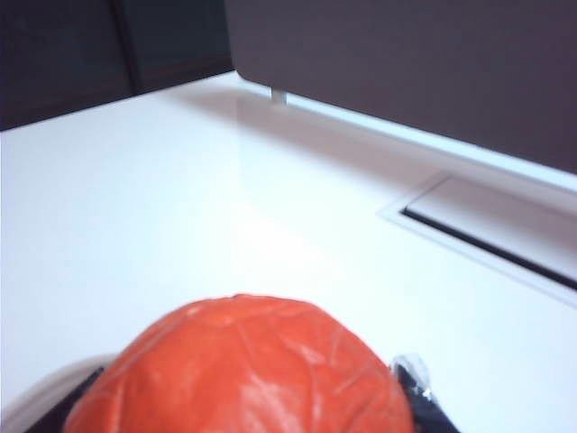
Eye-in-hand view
### Does the gap between the lens and pixel (484,232) exceed 70 cm?
Nope.

### Is pixel (448,291) nearer to the point the photo was taken from than pixel (306,90)?
Yep.

### Is the gap between the camera and pixel (416,193) smaller than 17 cm?
Nope.

### Report the depth value at pixel (540,57). (in centimetres)
34.3

### what is distance of pixel (154,171) to the camera
(in centimetres)
46.6

### Q: distance between pixel (306,90) and pixel (540,57)? (in centimetres)
30.2

### What's the camera depth reading for pixel (137,215)? (in centimetres)
38.9

